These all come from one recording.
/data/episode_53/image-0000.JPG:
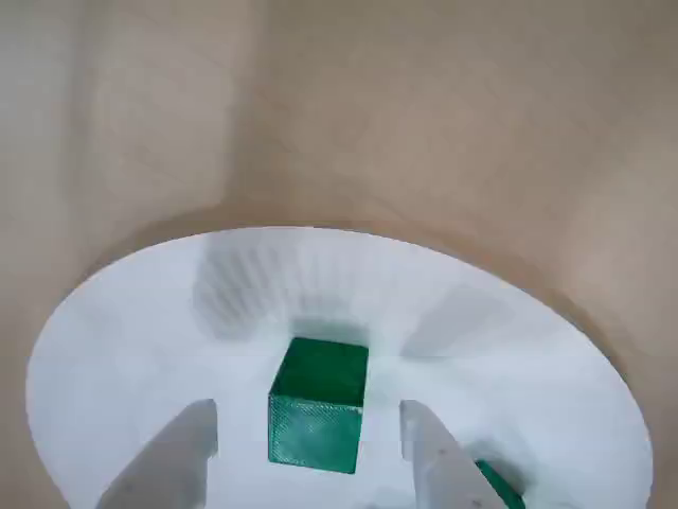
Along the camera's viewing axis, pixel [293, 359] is 4.0 inches out.
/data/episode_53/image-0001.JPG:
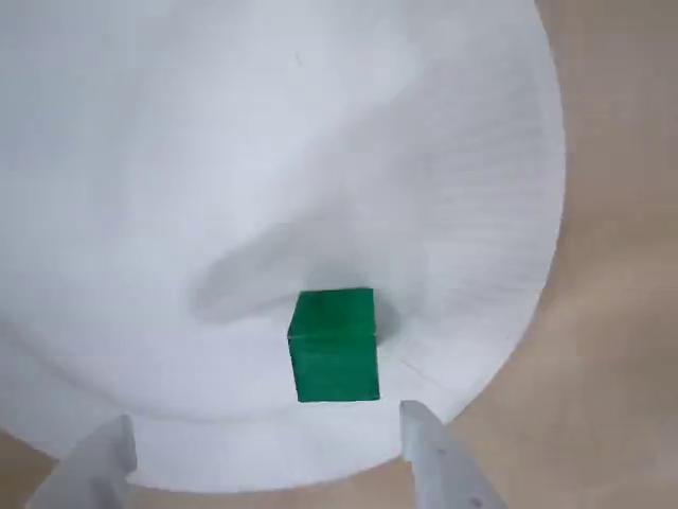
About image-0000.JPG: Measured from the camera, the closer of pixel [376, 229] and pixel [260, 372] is pixel [376, 229].
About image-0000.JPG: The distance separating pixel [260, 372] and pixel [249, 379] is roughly 0.2 inches.
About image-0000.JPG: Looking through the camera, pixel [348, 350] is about 4.2 inches away.
